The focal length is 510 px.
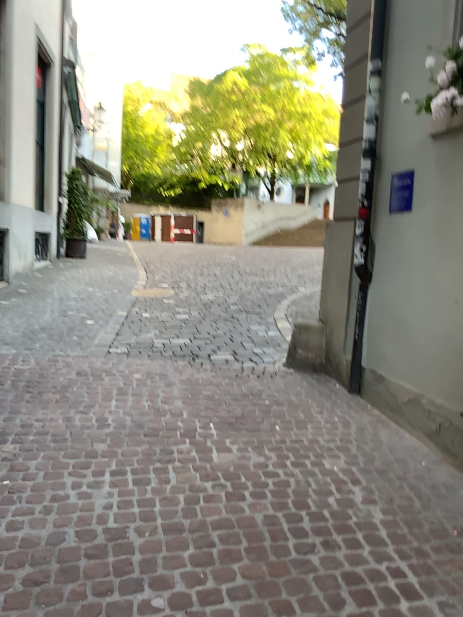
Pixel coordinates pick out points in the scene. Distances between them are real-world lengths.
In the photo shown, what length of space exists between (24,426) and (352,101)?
11.6 ft

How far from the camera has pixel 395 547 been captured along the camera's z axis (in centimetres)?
222

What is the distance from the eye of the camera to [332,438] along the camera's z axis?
3270 mm

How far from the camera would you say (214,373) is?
14.6 ft

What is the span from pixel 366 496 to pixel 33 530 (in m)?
1.59

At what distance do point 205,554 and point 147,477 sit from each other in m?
0.68

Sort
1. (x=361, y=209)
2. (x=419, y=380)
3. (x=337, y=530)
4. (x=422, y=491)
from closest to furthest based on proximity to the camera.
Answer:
(x=337, y=530)
(x=422, y=491)
(x=419, y=380)
(x=361, y=209)

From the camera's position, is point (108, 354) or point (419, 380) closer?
point (419, 380)

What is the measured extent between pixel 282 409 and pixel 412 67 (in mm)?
2539

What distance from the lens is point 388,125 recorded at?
3764mm

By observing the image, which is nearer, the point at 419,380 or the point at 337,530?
the point at 337,530

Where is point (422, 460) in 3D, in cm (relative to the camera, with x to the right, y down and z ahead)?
(114, 94, 305)

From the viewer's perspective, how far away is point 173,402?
375cm

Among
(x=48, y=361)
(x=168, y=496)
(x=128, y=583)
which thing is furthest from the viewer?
(x=48, y=361)

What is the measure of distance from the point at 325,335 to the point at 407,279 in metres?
1.21

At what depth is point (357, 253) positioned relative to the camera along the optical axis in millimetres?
4074

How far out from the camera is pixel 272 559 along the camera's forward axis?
2088mm

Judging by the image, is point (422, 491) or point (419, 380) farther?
point (419, 380)

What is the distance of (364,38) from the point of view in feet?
13.4

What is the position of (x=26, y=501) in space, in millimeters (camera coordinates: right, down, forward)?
(-968, 947, 2428)

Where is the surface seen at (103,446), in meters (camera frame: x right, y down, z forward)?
(-0.75, 0.85, 3.01)

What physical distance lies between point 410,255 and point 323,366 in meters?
1.47

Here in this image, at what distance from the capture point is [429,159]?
3.26m
